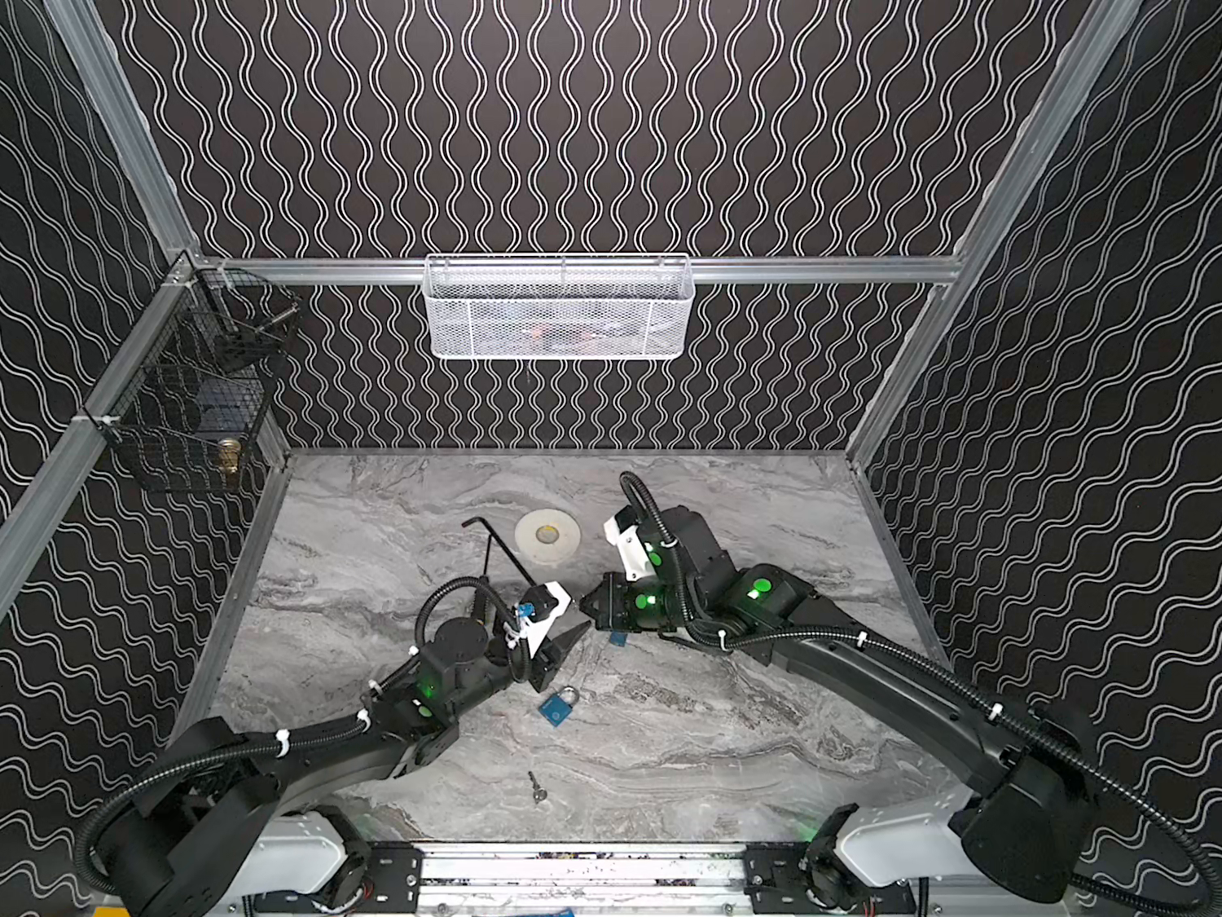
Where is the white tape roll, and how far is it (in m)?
(548, 537), 1.088 m
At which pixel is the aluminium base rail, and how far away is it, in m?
(459, 880), 0.770 m
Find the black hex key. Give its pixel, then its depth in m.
(478, 519), 1.117 m
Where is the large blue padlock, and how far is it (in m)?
(559, 706), 0.889 m
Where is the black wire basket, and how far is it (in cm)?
(191, 415), 95.2 cm
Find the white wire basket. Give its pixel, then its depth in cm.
(588, 309), 61.7 cm
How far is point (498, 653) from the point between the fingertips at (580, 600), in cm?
13.4
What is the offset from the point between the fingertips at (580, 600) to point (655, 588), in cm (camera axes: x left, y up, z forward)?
-7.2, 2.9, -12.1
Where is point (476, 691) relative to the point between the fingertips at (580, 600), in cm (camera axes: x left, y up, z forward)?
12.3, -8.9, -9.5
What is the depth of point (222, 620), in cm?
104.4
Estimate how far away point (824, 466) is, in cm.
120.5
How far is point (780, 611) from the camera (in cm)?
54.2
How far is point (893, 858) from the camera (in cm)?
58.0
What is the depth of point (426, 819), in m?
0.805
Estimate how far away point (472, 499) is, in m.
1.146
